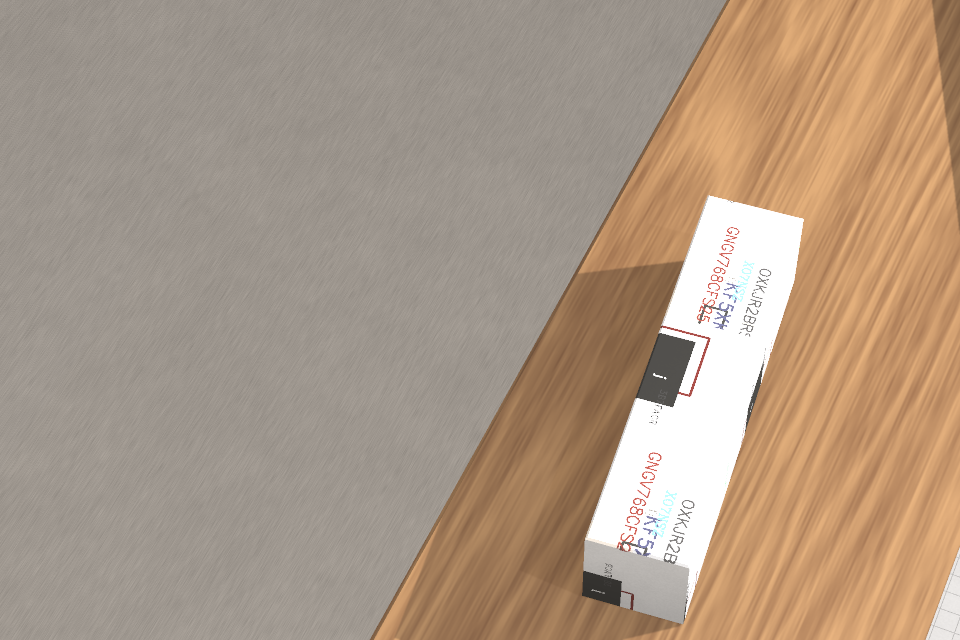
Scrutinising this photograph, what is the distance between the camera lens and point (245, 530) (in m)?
2.077

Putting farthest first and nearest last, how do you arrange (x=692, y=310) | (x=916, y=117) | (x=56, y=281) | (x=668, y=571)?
1. (x=56, y=281)
2. (x=916, y=117)
3. (x=692, y=310)
4. (x=668, y=571)

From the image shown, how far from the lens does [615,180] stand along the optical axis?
2.295m

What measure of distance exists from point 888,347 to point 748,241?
77 millimetres

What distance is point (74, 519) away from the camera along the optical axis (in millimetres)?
2085

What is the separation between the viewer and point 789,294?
1.053m

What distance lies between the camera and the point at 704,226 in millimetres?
1022

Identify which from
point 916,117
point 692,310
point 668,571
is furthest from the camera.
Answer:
point 916,117

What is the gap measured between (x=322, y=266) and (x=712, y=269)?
125.2 centimetres

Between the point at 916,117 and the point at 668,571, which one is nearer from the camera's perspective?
the point at 668,571

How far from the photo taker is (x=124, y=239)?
88.94 inches

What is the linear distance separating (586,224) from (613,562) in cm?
133.5

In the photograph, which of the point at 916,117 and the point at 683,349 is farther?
the point at 916,117

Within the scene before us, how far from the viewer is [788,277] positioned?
1026 mm

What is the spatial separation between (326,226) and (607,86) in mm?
307

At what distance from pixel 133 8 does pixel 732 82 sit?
54.69 inches

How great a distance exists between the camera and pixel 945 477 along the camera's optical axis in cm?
100.2

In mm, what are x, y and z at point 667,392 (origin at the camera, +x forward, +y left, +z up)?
(974, -73, -28)

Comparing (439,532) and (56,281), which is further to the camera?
(56,281)

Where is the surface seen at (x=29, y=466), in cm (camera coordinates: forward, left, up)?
(211.6, 38.0, -12.3)

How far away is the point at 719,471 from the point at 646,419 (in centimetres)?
3.6

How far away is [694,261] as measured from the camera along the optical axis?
1.012m

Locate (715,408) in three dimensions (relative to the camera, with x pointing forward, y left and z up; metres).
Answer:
(0.970, -0.091, -0.034)
